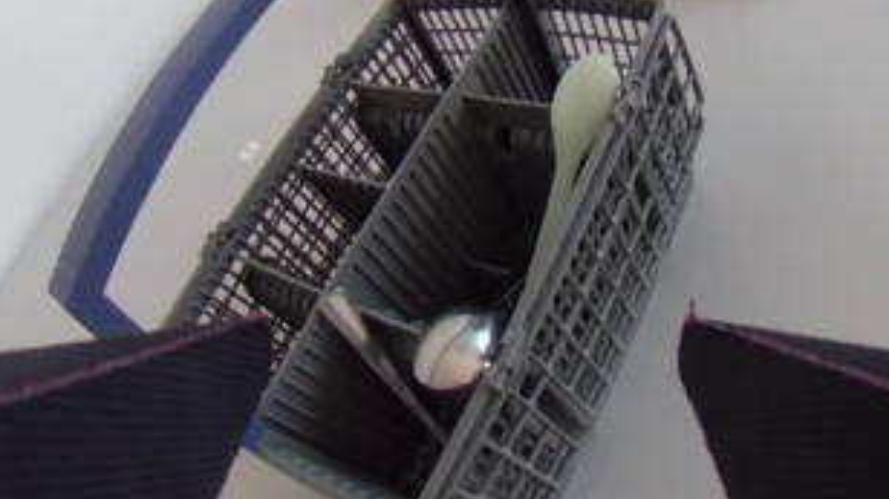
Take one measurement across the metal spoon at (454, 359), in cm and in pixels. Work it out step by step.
Actual size ≈ 2.6 cm
Edge pixels: (454, 312), (454, 390)
Size in the image = 390 - 312 = 78 px
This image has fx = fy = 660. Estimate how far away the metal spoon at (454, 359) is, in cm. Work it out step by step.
Distance from the camera = focal length · actual size / size in the image = 660 · 2.6 / 78 = 22.0 cm
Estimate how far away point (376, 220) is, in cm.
24.3
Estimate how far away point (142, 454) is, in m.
0.07
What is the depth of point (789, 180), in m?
0.31
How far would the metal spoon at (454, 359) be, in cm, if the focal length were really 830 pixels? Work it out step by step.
Distance from the camera = focal length · actual size / size in the image = 830 · 2.6 / 78 = 27.7 cm
